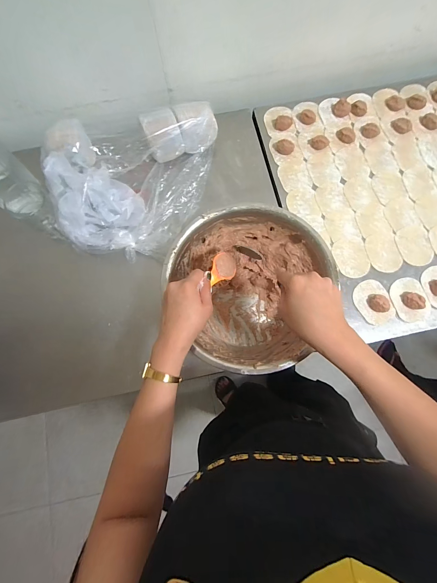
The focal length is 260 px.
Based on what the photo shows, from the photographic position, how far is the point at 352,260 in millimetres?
561

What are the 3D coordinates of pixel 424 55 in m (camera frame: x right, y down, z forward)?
(0.507, -0.581, 0.644)

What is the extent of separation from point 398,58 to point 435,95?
0.417 ft

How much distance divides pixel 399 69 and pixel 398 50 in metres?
0.040

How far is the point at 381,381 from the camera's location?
0.286 meters

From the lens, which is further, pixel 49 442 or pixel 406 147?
pixel 49 442

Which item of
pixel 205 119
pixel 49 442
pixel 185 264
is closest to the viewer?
pixel 185 264

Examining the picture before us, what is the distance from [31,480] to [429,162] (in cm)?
225.1

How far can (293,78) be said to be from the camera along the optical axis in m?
0.652

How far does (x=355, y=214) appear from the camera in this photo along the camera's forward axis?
588 mm

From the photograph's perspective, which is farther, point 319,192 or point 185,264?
point 319,192

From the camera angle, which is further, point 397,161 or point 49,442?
point 49,442

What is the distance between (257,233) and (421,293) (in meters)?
0.365

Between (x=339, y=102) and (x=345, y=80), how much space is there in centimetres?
9.6

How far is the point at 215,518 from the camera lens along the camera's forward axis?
33.9 centimetres

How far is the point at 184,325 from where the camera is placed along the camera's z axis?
0.350 meters

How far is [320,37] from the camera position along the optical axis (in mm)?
606

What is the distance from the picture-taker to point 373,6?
572 mm

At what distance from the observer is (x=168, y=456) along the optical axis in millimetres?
332

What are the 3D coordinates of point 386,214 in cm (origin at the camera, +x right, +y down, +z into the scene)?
(37.8, -17.3, 58.7)

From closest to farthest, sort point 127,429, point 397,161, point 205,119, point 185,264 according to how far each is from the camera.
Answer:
point 127,429
point 185,264
point 205,119
point 397,161

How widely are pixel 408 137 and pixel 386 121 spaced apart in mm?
66

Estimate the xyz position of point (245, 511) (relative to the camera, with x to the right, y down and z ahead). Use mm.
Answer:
(36, 292, 347)
